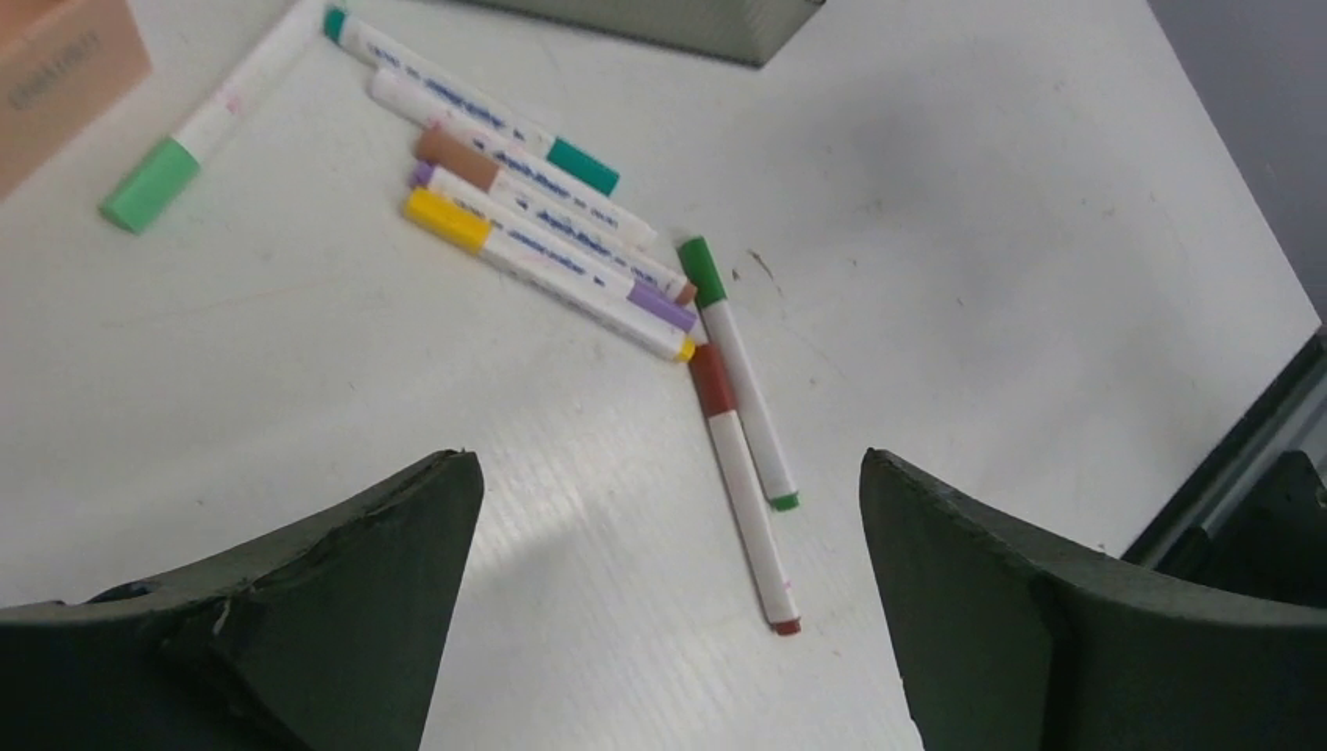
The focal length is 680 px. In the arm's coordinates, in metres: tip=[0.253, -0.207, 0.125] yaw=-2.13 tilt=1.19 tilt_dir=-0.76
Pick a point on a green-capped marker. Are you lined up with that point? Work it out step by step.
Green-capped marker: at (739, 373)
Spot straight below the gripper: (529, 504)
Gap right in the picture ≈ 0.083 m
Gap up in the picture ≈ 0.058 m
Picture right, in the arm's axes = (cos(yaw), sin(yaw)) = (cos(-2.13), sin(-2.13)) = (-0.531, -0.848)
Picture up, in the arm's axes = (-sin(yaw), cos(yaw)) = (0.848, -0.531)
Move = gap right × picture right + gap up × picture up = 0.083 × (-0.531, -0.848) + 0.058 × (0.848, -0.531) = (0.005, -0.101) m
New position = tip + move = (0.253, -0.207) + (0.005, -0.101) = (0.258, -0.308) m
Length of the move = √(0.005² + (-0.101)²) = 0.101 m
Lined up (within 0.02 m)? 0.101 ≥ 0.02, so no
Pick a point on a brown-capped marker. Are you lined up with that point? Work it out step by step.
Brown-capped marker: at (744, 485)
Spot straight below the gripper: (529, 504)
Gap right in the picture ≈ 0.087 m
Gap up in the picture ≈ 0.012 m
Picture right, in the arm's axes = (cos(yaw), sin(yaw)) = (cos(-2.13), sin(-2.13)) = (-0.531, -0.848)
Picture up, in the arm's axes = (-sin(yaw), cos(yaw)) = (0.848, -0.531)
Move = gap right × picture right + gap up × picture up = 0.087 × (-0.531, -0.848) + 0.012 × (0.848, -0.531) = (-0.036, -0.080) m
New position = tip + move = (0.253, -0.207) + (-0.036, -0.080) = (0.217, -0.287) m
Length of the move = √((-0.036)² + (-0.080)²) = 0.088 m
Lined up (within 0.02 m)? 0.088 ≥ 0.02, so no
